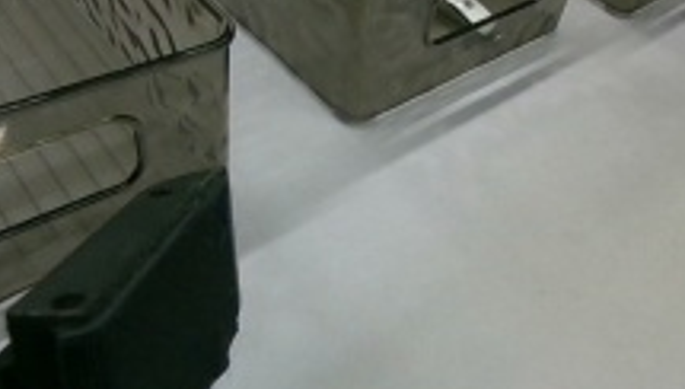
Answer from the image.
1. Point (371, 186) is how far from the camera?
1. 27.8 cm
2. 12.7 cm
1
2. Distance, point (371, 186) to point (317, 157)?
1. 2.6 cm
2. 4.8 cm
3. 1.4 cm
1
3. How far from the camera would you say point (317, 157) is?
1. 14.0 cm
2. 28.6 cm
2
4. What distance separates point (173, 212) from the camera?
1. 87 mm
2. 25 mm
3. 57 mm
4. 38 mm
1
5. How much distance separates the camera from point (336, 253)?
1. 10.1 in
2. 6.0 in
1
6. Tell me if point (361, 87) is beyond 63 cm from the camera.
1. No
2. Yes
1
